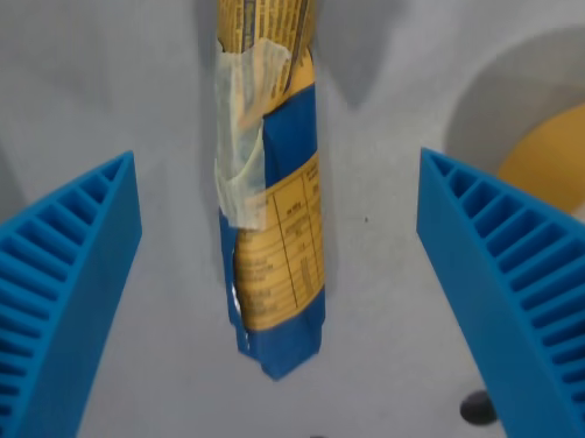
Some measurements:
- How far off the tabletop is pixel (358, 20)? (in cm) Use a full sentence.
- Pixel (358, 20) is 0.0 centimeters above the tabletop.
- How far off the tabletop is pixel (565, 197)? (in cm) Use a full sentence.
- Relative to the tabletop, the height of pixel (565, 197) is 4.2 centimeters.
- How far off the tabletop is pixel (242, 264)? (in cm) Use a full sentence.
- Pixel (242, 264) is 3.5 centimeters above the tabletop.
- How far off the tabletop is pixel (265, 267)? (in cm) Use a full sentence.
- Pixel (265, 267) is 3.5 centimeters above the tabletop.
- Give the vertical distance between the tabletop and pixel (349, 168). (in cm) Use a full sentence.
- Relative to the tabletop, the height of pixel (349, 168) is 0.0 centimeters.
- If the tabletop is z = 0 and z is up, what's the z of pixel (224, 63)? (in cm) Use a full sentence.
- Measured up from the tabletop, pixel (224, 63) is at 3.3 centimeters.
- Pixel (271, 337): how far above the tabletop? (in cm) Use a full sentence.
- Relative to the tabletop, the height of pixel (271, 337) is 3.4 centimeters.
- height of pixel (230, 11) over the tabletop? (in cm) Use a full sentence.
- Pixel (230, 11) is 3.2 centimeters above the tabletop.
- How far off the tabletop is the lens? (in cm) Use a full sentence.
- The camera is 22.8 centimeters above the tabletop.
